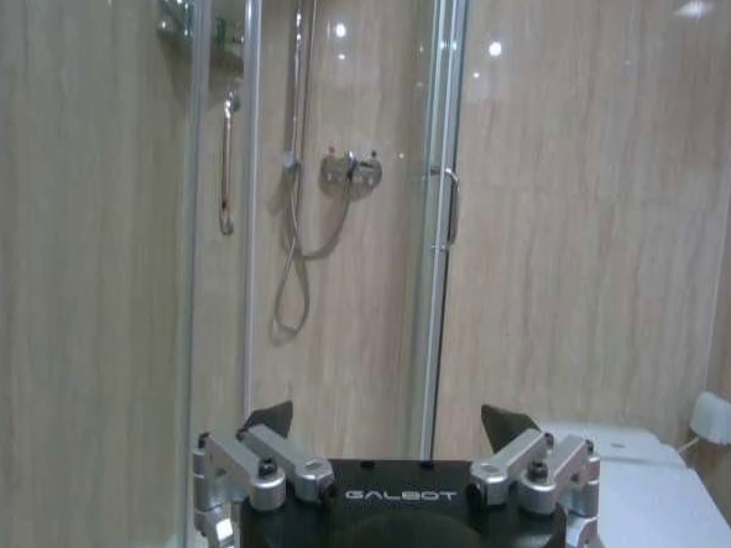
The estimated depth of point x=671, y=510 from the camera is 1.07 meters.
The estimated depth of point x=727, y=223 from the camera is 1.46 meters.
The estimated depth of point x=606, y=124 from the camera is 1.43 meters.
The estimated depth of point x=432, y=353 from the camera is 1.05 meters.
